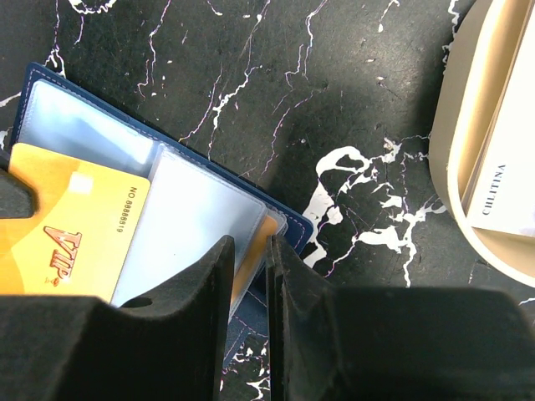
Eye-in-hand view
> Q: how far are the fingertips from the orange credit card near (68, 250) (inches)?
3.4
